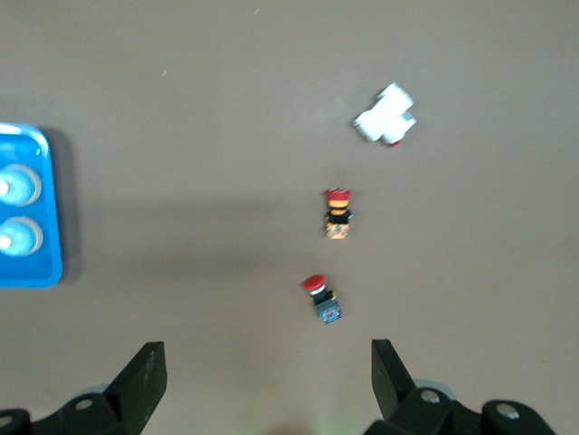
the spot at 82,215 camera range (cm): 58.6
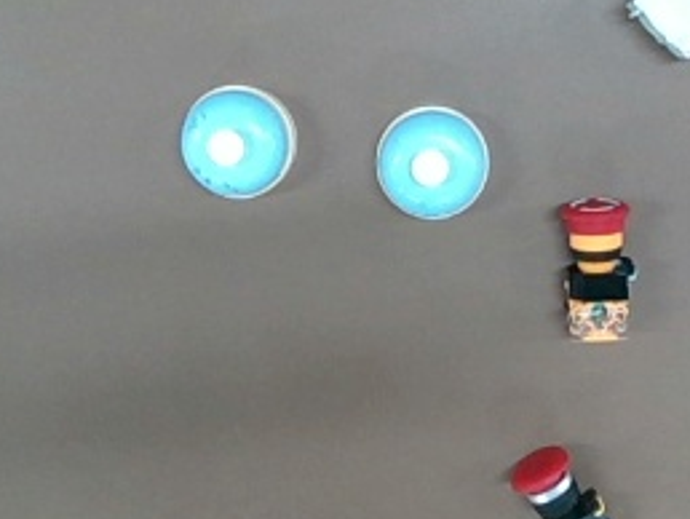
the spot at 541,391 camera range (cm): 60.9
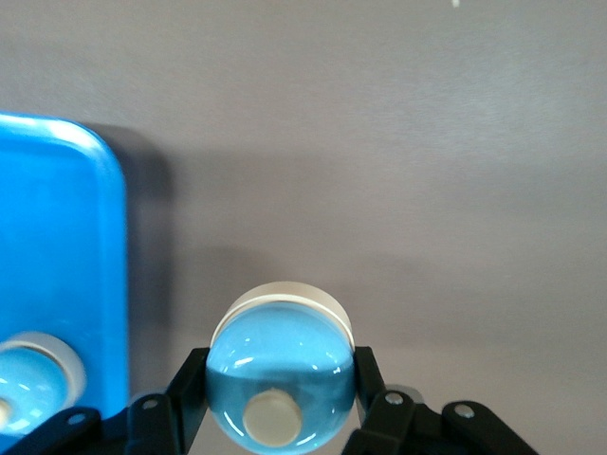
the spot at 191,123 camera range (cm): 22.4
